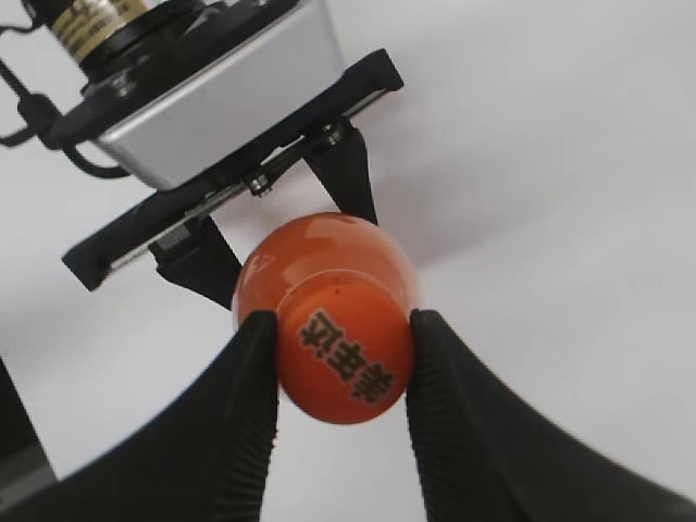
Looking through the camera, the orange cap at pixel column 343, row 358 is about 105 millimeters away.
